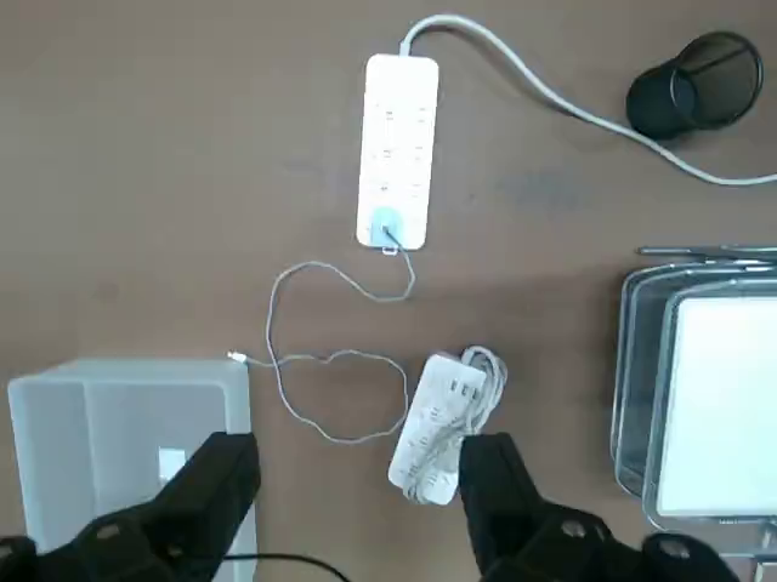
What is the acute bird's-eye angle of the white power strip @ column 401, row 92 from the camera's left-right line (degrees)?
Roughly 86°.
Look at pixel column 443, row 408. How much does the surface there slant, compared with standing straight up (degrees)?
Roughly 72°.
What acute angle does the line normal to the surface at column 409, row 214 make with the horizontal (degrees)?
Roughly 89°.
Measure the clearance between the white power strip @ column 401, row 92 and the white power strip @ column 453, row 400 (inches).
Roughly 5.1 inches.
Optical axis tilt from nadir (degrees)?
Roughly 10°.
